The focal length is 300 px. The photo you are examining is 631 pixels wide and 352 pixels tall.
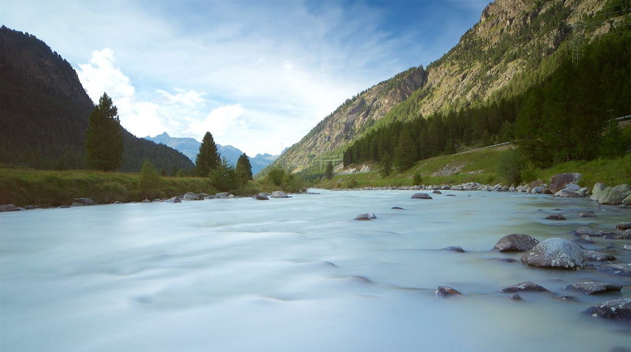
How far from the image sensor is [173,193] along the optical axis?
29516 millimetres

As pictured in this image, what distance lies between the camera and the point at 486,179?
129ft

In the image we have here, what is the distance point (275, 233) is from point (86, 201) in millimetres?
17859

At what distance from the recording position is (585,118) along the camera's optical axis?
84.1 feet

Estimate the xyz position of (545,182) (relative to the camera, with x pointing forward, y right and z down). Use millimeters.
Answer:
(24891, 19165, 530)

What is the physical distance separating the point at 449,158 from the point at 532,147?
3865cm

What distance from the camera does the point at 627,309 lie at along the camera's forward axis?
9.68 ft

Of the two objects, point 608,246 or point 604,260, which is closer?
point 604,260

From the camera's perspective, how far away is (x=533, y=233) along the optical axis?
26.1 ft

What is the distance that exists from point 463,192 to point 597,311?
102 ft

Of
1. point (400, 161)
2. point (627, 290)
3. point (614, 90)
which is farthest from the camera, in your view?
point (400, 161)

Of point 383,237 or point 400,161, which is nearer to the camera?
point 383,237

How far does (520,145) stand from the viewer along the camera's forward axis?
1220 inches

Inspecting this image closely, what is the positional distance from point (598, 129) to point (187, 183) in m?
39.0

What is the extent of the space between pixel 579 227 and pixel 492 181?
107 ft

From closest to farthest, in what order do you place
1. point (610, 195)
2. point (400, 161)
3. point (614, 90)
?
point (610, 195) → point (614, 90) → point (400, 161)

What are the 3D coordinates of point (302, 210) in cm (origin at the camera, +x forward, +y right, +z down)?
(1728, -75, 202)

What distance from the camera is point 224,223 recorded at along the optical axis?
40.5 feet

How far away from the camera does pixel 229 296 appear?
4105 millimetres

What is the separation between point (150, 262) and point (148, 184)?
23319mm

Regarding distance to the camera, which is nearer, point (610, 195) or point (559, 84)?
point (610, 195)

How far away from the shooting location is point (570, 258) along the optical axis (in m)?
4.70

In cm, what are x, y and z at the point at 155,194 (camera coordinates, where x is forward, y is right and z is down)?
(2686, -1441, 166)
